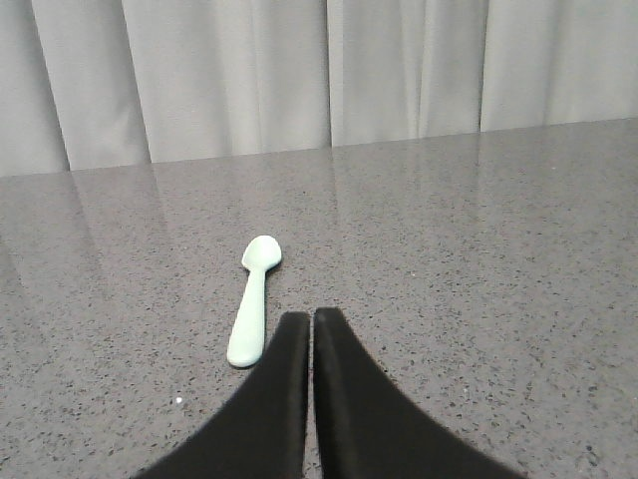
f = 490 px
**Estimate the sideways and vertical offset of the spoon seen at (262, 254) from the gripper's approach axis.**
left 3.3 centimeters; down 10.5 centimeters

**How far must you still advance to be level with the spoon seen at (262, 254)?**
approx. 26.6 centimeters

